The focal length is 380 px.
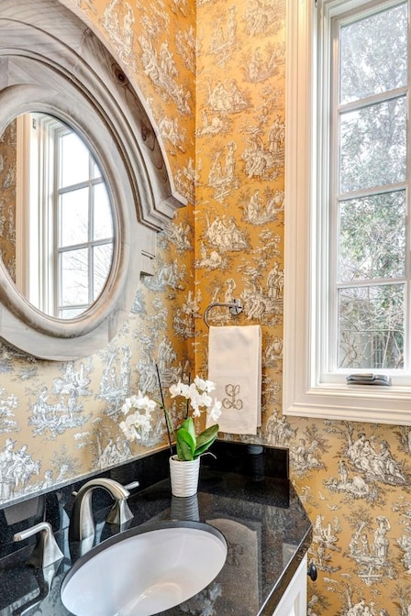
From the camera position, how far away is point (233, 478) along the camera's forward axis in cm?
123

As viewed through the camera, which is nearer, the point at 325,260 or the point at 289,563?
the point at 289,563

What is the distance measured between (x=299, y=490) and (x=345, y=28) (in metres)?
1.62

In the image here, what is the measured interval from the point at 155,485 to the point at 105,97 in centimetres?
113

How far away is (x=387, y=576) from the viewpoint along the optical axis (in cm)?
102

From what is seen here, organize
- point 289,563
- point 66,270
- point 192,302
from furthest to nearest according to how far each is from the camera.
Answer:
point 192,302
point 66,270
point 289,563

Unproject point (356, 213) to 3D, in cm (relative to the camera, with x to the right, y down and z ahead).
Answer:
(52, -32, 132)

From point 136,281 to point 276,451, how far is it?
726 millimetres

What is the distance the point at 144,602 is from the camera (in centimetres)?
82

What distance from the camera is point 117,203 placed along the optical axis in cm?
115

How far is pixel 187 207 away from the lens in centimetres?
150

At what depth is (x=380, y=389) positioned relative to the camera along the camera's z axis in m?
1.10

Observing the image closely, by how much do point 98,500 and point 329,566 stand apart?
774mm

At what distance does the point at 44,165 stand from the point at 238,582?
1002 millimetres

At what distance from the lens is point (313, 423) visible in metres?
1.19

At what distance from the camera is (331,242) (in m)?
1.34

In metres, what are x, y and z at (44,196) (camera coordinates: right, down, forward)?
(-0.38, -0.25, 0.97)

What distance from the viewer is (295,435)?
1.22 metres

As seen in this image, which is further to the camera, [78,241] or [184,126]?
[184,126]

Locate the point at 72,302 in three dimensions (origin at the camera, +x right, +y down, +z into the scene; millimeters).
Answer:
(-332, -4, 1000)

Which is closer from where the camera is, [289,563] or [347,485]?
[289,563]

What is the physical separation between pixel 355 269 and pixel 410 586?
3.30ft

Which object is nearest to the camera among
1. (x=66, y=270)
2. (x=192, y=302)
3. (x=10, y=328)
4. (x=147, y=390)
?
(x=10, y=328)
